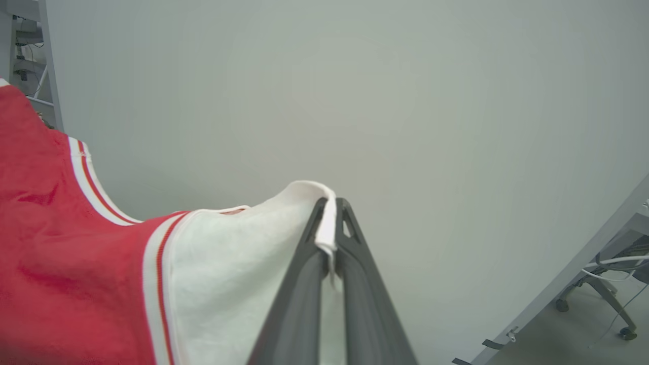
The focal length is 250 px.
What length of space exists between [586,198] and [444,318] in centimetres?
33.7

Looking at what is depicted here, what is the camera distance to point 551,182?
362 millimetres

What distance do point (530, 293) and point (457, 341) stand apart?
0.18 metres

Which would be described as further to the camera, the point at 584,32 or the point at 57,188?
the point at 584,32

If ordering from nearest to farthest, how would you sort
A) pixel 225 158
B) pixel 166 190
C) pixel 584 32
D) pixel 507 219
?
pixel 584 32, pixel 507 219, pixel 225 158, pixel 166 190

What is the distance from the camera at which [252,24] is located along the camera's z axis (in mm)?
405

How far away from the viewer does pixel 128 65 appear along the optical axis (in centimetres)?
49.4

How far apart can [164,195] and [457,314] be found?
0.72 meters

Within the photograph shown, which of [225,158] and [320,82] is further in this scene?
[225,158]

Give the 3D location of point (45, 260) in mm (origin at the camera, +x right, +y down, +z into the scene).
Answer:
(-189, 54, 159)

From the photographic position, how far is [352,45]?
15.05 inches

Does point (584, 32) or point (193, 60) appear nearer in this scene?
point (584, 32)

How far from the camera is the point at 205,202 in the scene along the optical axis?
1.911 feet

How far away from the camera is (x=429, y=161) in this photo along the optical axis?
0.42 metres

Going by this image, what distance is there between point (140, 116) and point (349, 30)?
0.48m

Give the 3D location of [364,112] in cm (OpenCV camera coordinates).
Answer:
(7.0, -11.5, 41.7)

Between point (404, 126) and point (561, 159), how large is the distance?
22.6 centimetres

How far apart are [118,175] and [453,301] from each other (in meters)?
0.84

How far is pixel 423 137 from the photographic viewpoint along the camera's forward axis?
16.08 inches

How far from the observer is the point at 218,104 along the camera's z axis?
47.7 cm

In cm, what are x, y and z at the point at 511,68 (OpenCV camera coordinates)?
(25.5, -15.2, 32.6)

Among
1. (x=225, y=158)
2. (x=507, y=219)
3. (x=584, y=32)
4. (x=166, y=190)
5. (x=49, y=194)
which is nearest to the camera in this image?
(x=49, y=194)

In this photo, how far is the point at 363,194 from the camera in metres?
0.48
